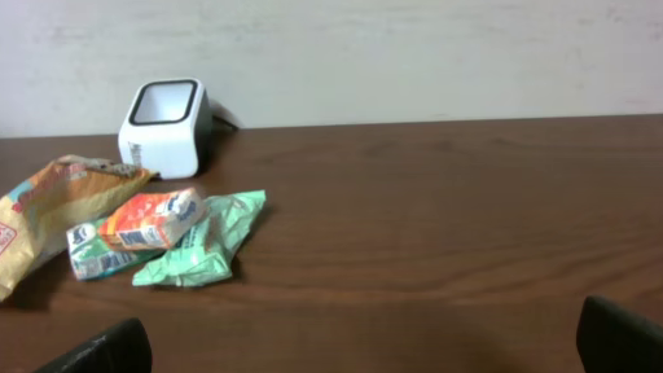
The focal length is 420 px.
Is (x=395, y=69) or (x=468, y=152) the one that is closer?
(x=468, y=152)

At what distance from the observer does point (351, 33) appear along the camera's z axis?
54.8 centimetres

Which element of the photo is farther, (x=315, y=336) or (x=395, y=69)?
(x=395, y=69)

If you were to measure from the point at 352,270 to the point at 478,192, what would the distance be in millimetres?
177

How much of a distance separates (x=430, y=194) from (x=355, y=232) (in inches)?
3.96

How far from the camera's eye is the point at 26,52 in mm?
595

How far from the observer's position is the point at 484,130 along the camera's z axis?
0.573 m

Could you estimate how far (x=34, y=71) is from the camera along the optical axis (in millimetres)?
609

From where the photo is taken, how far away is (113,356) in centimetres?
8.3

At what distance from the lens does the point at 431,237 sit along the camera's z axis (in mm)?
383

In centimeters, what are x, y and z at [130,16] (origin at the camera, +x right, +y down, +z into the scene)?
(-26.1, -22.1, 55.8)

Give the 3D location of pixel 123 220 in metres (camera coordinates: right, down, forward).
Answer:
(-0.169, 0.028, 0.349)

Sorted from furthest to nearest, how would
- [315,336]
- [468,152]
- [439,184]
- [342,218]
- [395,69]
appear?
[395,69] → [468,152] → [439,184] → [342,218] → [315,336]

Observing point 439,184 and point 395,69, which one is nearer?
point 439,184

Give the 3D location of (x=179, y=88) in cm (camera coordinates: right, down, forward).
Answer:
(-18.9, -12.2, 53.5)

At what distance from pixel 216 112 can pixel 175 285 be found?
0.330 meters

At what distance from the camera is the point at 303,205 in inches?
17.53

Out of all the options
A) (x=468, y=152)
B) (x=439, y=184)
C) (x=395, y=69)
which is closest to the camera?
(x=439, y=184)

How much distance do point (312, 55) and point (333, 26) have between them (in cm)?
4.6

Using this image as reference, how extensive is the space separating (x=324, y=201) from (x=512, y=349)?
9.33 inches

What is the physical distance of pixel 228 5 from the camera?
1.779ft

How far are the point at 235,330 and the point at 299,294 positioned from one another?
56 mm

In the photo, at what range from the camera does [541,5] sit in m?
0.515
